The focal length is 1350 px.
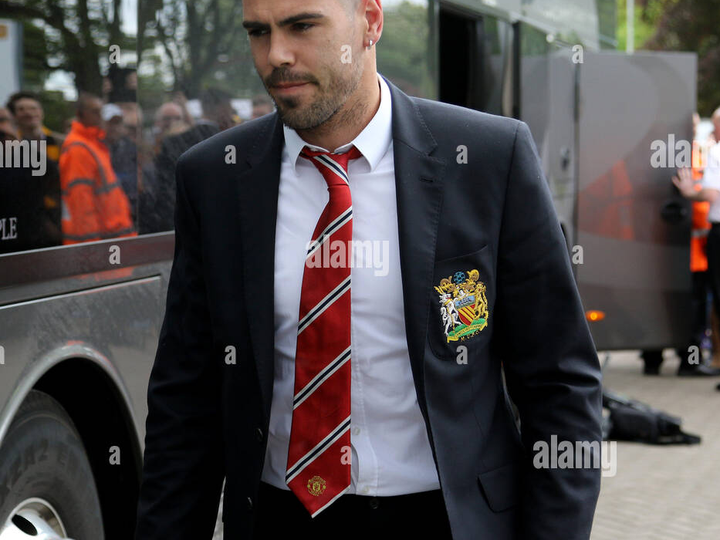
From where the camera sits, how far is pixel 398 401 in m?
2.36

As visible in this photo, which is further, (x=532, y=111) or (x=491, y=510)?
(x=532, y=111)

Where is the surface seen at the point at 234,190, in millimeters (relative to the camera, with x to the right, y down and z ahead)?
(-227, -145, 2458)

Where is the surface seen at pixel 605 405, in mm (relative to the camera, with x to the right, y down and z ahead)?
(1735, 958, 9557)

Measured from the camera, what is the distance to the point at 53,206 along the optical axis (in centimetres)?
353

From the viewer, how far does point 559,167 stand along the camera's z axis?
985 cm

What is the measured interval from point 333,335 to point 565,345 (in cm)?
42

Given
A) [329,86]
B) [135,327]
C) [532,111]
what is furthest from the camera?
[532,111]

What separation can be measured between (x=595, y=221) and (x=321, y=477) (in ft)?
27.6

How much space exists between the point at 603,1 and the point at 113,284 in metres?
8.32

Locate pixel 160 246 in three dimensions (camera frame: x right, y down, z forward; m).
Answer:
(-0.64, -0.08, 4.31)

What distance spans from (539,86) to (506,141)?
7.14 m

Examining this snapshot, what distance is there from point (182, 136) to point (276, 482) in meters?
2.16

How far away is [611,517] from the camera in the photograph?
7.37m

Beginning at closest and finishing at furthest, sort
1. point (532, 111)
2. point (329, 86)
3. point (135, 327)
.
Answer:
point (329, 86), point (135, 327), point (532, 111)

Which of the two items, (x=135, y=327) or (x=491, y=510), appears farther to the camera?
(x=135, y=327)

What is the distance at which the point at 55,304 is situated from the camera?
11.7ft

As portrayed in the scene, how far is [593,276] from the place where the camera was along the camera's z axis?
34.6 ft

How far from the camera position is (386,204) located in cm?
243

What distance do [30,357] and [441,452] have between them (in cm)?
150

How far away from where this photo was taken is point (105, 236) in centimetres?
388

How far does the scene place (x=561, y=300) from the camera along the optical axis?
2.41m

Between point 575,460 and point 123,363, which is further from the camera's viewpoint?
point 123,363
